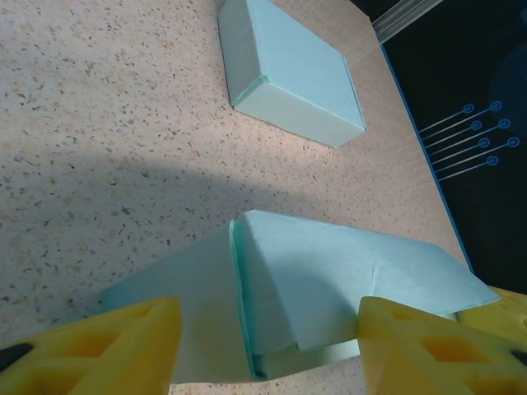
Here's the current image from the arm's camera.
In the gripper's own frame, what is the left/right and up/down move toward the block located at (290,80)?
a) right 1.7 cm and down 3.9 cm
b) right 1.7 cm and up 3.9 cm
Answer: b)
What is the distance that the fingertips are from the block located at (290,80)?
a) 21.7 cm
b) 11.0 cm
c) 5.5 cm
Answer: a)
